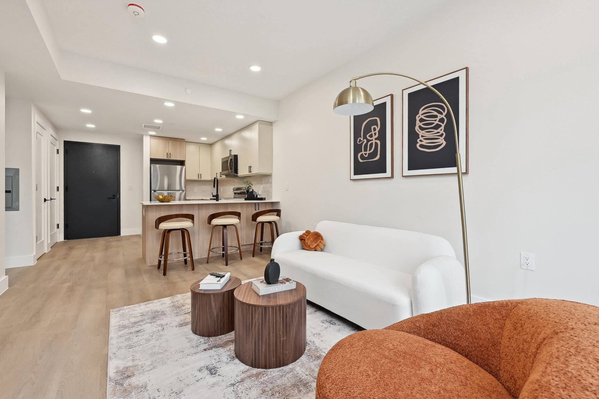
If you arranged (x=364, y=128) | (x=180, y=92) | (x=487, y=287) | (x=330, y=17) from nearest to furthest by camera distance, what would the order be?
(x=487, y=287) → (x=330, y=17) → (x=364, y=128) → (x=180, y=92)

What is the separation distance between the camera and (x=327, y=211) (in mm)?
3842

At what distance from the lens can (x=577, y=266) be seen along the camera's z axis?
5.98ft

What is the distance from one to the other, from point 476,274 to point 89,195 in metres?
7.41

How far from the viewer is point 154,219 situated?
3951 mm

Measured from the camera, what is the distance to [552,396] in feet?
1.51

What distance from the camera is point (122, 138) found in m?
6.54

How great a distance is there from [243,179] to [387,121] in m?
3.92

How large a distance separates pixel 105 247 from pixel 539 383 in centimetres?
630

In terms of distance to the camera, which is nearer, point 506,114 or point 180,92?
point 506,114

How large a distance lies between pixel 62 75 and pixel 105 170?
3.74 meters

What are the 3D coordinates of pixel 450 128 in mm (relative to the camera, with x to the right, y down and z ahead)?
(1324, -622, 2418)

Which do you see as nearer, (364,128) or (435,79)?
(435,79)

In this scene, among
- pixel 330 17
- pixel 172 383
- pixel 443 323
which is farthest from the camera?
pixel 330 17

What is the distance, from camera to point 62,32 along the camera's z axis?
2.80 meters

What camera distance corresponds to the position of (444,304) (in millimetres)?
1828

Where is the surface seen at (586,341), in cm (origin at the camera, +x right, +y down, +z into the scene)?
(57, 28, 54)

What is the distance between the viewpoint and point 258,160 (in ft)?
16.5

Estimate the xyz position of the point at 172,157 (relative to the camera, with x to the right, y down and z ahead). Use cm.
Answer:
(-302, -100, 649)

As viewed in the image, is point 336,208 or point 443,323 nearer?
point 443,323

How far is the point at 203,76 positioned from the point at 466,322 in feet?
13.6

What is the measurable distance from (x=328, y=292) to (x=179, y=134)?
5368 mm

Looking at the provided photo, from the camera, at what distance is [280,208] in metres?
4.99
